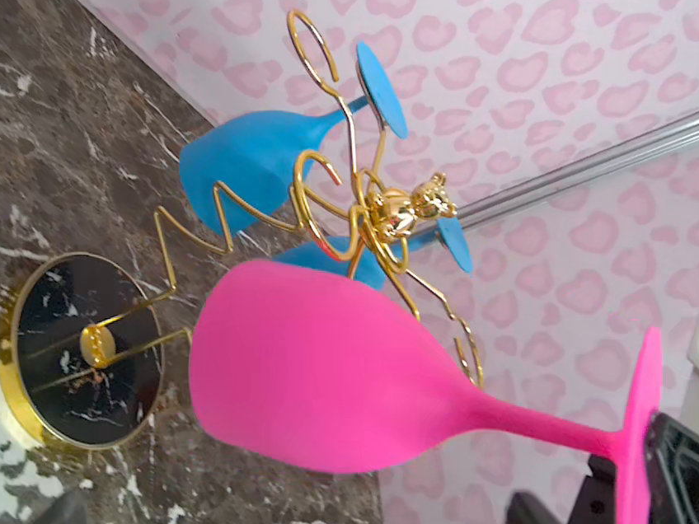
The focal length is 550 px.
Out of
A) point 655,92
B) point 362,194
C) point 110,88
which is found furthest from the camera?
point 655,92

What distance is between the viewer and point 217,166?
42.0cm

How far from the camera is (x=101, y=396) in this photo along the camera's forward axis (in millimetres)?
448

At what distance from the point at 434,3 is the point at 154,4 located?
0.36 meters

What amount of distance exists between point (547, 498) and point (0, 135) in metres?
0.82

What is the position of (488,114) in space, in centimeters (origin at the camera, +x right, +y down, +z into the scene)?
(21.0, -21.9, 87.5)

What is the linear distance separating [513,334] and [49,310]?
743mm

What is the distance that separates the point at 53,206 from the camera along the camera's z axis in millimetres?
478

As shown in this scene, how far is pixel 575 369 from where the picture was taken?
90.3cm

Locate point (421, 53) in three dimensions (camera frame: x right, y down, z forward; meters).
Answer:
(0.097, -0.275, 0.769)

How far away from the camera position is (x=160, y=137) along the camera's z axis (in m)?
0.65

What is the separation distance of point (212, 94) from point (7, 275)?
42.7 cm

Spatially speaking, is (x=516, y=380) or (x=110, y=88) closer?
(x=110, y=88)

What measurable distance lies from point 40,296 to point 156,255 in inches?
6.52

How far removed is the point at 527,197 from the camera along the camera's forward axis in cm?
101.3

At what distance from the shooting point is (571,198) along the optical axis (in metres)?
1.00

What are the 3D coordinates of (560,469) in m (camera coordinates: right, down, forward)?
(0.295, 0.272, 0.864)

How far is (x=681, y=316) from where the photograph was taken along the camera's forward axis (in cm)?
86.1

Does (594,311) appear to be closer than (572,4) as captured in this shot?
No

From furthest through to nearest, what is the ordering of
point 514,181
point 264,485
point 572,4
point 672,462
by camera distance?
point 514,181 → point 572,4 → point 264,485 → point 672,462

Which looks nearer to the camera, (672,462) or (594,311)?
(672,462)

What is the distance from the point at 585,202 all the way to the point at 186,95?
26.94 inches

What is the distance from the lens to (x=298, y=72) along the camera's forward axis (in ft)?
2.50
